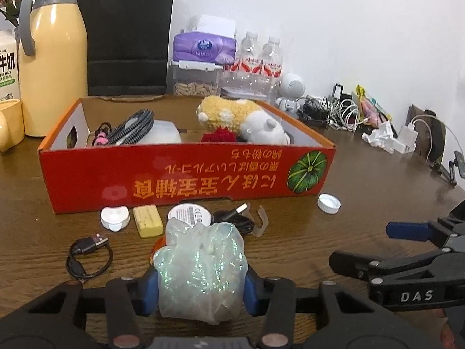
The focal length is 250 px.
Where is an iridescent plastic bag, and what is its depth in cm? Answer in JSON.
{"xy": [200, 266], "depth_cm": 12.4}
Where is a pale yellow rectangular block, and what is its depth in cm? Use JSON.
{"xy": [147, 218], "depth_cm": 22.2}
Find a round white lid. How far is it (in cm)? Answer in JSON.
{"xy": [326, 202], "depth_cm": 28.9}
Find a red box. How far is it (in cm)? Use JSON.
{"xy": [83, 177], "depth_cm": 21.3}
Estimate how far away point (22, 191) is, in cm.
25.4
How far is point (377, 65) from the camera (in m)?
0.670
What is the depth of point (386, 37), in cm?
60.3
